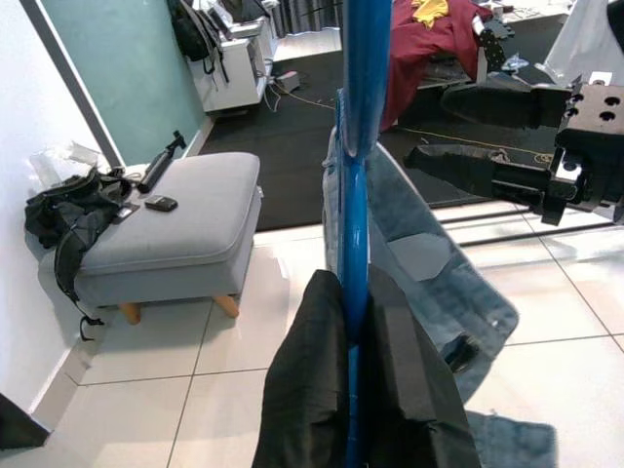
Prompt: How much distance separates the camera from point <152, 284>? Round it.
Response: About 105 cm.

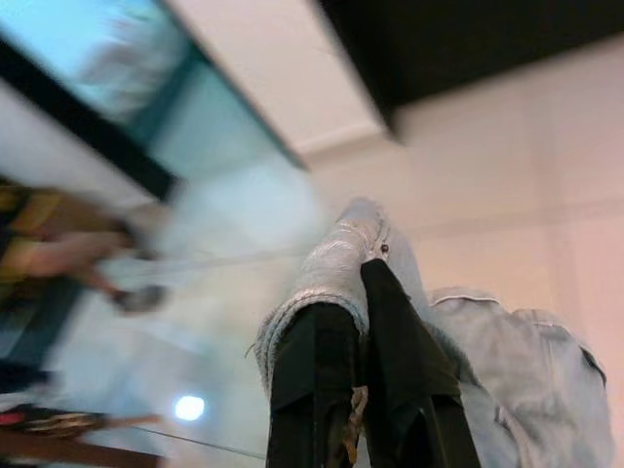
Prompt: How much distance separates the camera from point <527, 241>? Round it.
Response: About 87 cm.

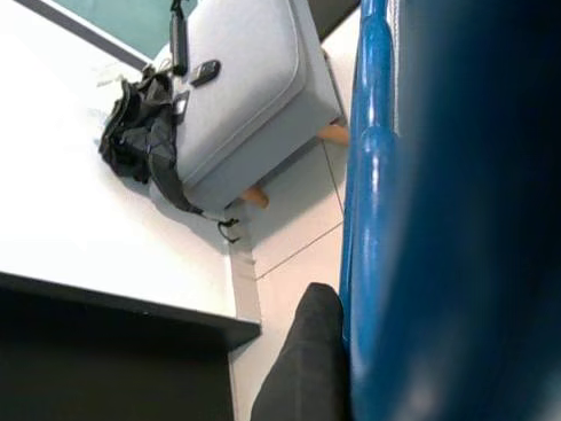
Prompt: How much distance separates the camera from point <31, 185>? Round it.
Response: About 99 cm.

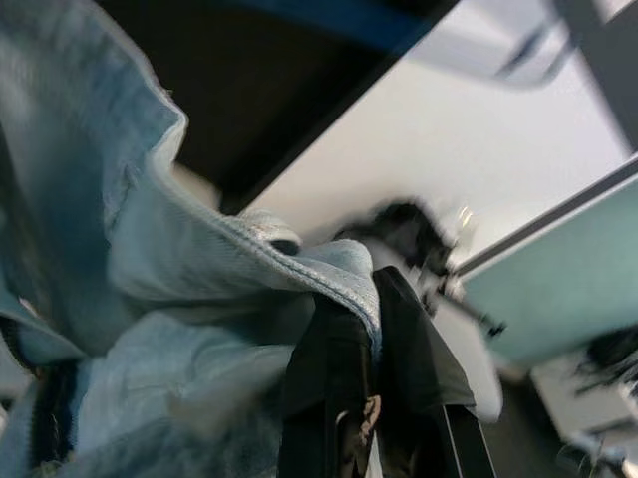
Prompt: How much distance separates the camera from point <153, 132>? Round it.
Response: About 14 cm.

